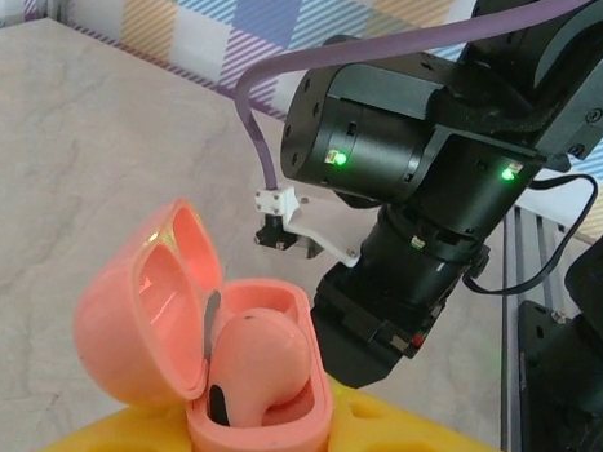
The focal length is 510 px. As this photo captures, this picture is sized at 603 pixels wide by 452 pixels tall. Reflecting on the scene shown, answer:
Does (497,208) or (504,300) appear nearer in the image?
(497,208)

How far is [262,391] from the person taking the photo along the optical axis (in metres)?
0.071

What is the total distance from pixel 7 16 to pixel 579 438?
84.5 centimetres

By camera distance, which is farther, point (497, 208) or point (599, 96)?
point (497, 208)

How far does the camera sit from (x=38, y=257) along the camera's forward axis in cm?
37.3

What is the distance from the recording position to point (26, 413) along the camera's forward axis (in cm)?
28.1

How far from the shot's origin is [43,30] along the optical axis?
2.263 ft

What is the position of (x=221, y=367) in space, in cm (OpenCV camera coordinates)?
(-1.2, 2.0, 7.2)

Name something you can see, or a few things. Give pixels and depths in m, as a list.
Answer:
- case [257, 444]: 0.063 m

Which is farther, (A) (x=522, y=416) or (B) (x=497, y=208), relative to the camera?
(A) (x=522, y=416)

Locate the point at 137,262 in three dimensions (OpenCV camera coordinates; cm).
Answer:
(-2.2, 0.5, 6.7)

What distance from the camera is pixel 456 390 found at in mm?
409

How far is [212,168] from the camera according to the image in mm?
547

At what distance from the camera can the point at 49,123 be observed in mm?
517

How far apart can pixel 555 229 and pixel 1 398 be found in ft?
2.155

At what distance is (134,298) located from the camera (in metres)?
0.061

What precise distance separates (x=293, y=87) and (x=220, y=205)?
0.295 meters

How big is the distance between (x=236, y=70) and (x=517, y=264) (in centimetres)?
45.6
